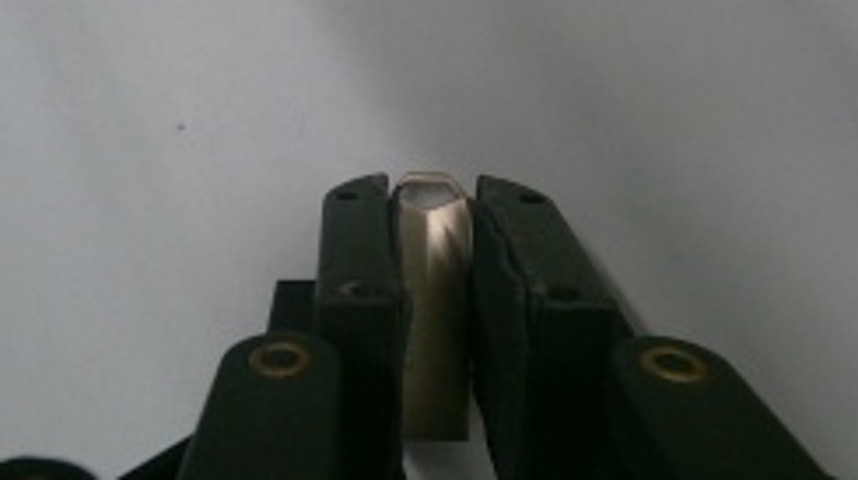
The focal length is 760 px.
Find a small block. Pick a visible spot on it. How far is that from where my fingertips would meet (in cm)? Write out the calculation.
Where the fingertips would meet: at (416, 226), depth ≈ 11.2 cm
Small block: at (429, 289), depth ≈ 9.0 cm
Ahead = object depth − fingertip depth = 9.0 − 11.2 = -2.2 cm
Right of the fingertips ≈ 0.0 cm
Down from the fingertips ≈ 0.6 cm
Straight-line distance = √(ahead² + right² + down²) = √((-2.2)² + 0.0² + 0.6²) = 2.3 cm
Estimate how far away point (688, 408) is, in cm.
6.1
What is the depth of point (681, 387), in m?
0.064
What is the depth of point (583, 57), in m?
0.126
